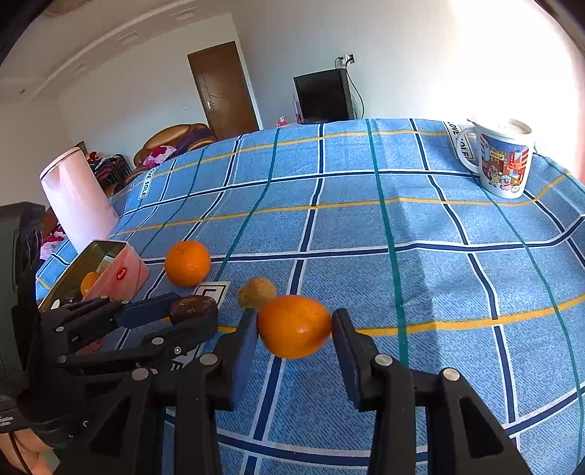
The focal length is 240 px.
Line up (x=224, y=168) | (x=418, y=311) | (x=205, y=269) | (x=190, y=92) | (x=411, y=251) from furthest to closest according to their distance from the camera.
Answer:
(x=190, y=92), (x=224, y=168), (x=205, y=269), (x=411, y=251), (x=418, y=311)

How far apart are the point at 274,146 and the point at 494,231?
1.114ft

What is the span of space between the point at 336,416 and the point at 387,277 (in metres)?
0.105

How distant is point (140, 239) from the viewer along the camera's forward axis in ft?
1.036

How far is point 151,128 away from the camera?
3.231 m

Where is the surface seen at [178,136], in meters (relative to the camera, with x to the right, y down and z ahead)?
(-1.793, -1.619, 3.146)

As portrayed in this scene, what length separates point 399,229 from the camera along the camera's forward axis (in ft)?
0.666

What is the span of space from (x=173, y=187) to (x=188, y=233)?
18.5 cm

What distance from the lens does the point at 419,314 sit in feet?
0.430

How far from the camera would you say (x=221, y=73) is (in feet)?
10.920

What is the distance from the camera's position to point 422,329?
0.401 feet

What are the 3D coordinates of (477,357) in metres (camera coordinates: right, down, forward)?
(0.116, 0.072, 0.097)

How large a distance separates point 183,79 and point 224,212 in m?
4.293

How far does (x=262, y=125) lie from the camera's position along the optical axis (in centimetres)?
407.4

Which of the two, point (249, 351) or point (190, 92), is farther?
point (190, 92)

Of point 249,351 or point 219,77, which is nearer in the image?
point 249,351

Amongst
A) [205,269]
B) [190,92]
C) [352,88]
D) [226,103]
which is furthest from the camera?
[226,103]

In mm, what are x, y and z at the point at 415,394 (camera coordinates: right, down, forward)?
(42, 52, 58)

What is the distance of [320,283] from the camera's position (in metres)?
0.176

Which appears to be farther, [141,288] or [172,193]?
[172,193]

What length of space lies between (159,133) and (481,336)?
166.53 inches

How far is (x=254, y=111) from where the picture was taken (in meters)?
3.961

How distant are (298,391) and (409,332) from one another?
0.251 feet
